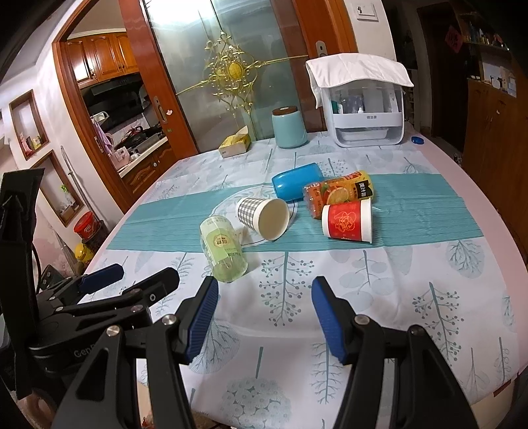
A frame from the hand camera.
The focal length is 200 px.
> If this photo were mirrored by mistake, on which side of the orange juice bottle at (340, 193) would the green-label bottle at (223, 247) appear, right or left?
Right.
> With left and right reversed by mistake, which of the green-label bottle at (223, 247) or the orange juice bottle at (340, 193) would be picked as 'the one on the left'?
The orange juice bottle.
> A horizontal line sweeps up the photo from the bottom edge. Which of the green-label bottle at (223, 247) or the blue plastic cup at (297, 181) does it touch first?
The green-label bottle.
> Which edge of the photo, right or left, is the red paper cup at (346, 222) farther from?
Left.
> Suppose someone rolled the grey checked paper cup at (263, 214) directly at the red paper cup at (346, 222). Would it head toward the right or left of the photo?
Right.
